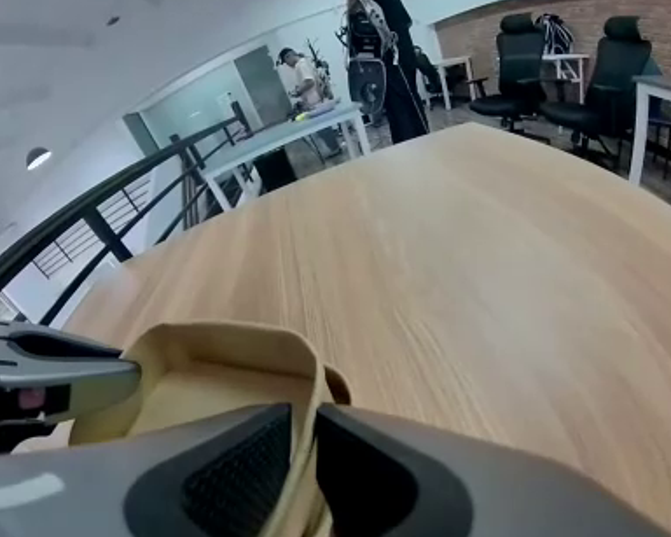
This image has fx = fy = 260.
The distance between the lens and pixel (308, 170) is 3201 mm.
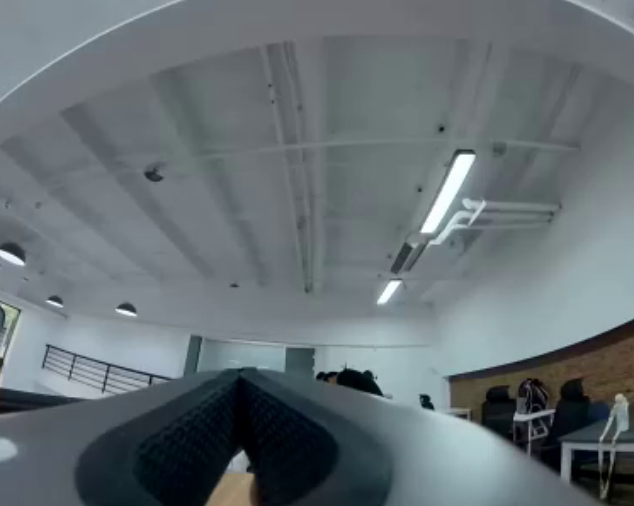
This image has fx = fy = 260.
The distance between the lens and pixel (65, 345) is 4729 mm.
